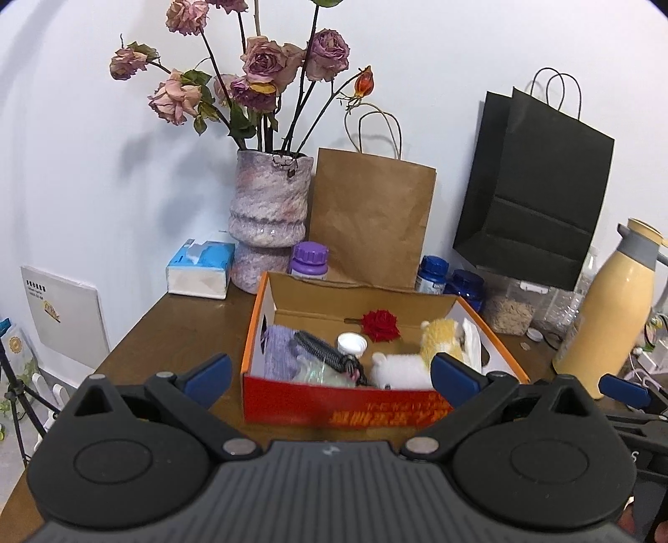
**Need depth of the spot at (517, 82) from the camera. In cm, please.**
About 44.2 cm from the camera.

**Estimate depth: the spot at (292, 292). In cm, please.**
I'd say 47.1 cm.

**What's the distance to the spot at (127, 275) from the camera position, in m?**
Roughly 0.649 m from the viewpoint.

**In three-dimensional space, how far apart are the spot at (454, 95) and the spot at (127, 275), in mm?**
Looks like 822 mm.

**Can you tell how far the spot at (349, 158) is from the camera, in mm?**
480 mm, roughly.

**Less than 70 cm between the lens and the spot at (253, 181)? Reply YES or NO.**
YES

